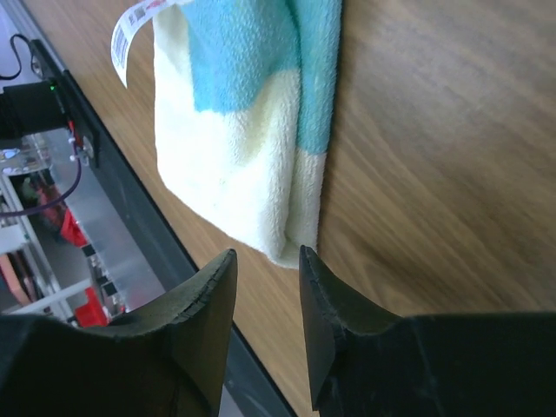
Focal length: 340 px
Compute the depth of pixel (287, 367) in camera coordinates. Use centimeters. Approximately 26.2 cm.
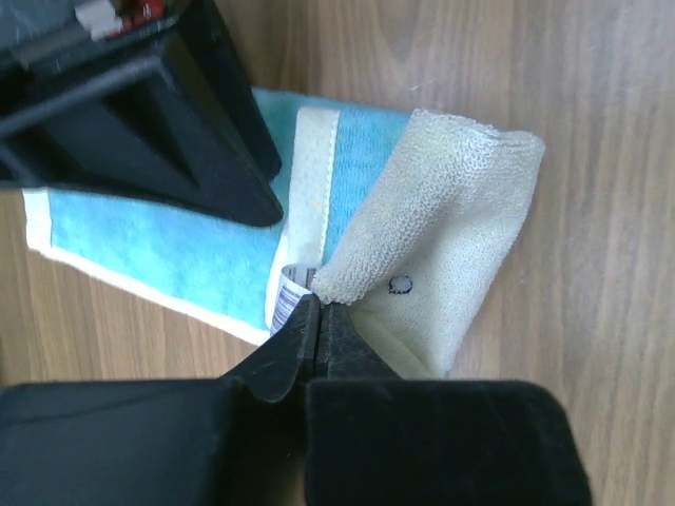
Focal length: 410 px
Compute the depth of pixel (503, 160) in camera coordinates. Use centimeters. Approximately 12.9 cm.
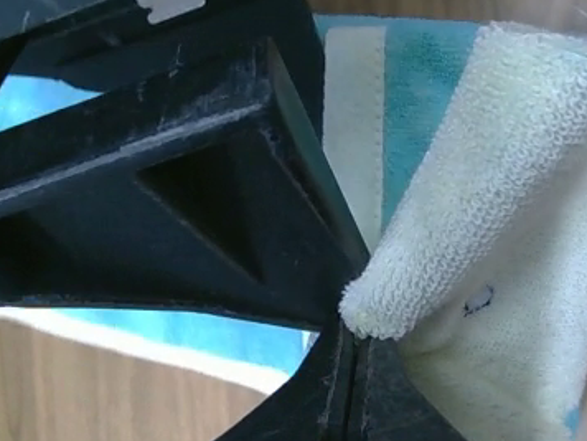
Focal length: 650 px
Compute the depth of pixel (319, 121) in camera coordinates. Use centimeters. Approximately 19.0 cm.
